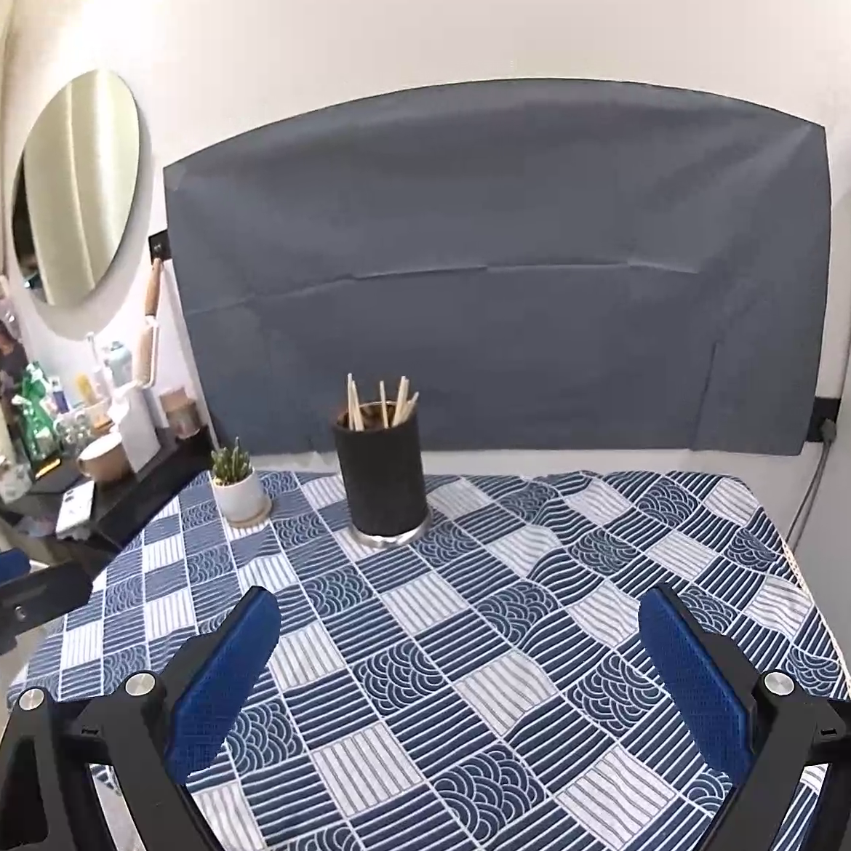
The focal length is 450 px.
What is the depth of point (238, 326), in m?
0.720
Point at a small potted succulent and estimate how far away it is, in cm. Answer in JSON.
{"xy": [242, 500], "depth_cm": 61.4}
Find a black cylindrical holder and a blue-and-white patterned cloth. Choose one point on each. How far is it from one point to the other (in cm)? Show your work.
Black cylindrical holder: at (380, 461), depth ≈ 52.6 cm
Blue-and-white patterned cloth: at (460, 724), depth ≈ 34.6 cm
Offset across the image ≈ 24.9 cm
Depth offset = 52.6 - 34.6 = 18.0 cm
Total distance = √(offset across the image² + depth offset²) = √(24.9² + 18.0²) = 30.7 cm
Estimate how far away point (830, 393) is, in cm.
59.6
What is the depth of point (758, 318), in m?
0.568
